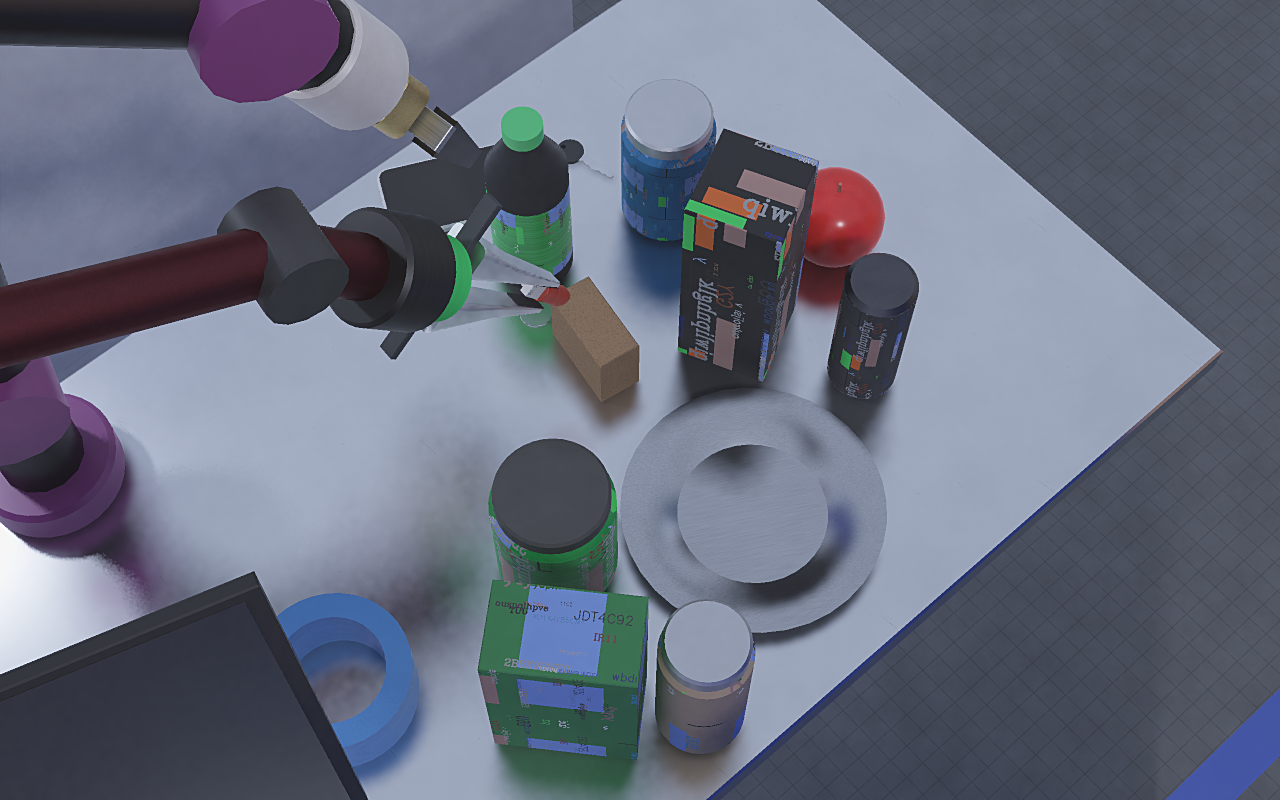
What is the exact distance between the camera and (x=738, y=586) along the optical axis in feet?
4.281

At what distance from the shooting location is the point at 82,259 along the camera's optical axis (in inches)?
67.41

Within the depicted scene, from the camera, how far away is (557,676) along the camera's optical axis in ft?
3.650

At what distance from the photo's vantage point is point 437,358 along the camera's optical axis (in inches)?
54.95

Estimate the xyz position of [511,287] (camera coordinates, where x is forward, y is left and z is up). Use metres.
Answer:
(1.425, 0.101, 0.089)

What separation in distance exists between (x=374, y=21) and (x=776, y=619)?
50.5 centimetres

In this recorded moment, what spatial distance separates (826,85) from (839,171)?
0.488ft

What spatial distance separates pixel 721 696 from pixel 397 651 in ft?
0.784

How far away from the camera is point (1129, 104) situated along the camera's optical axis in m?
2.607

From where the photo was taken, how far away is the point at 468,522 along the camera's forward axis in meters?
1.333

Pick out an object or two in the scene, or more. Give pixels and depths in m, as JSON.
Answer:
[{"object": "box", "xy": [744, 252], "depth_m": 1.238}]

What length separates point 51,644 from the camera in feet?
4.229

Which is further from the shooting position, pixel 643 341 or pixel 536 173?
pixel 643 341

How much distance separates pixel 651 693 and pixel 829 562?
161mm

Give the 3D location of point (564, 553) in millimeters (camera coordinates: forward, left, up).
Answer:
(1209, 51, -103)

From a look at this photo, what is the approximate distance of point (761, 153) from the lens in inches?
48.93

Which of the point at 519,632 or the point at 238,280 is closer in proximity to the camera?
the point at 238,280
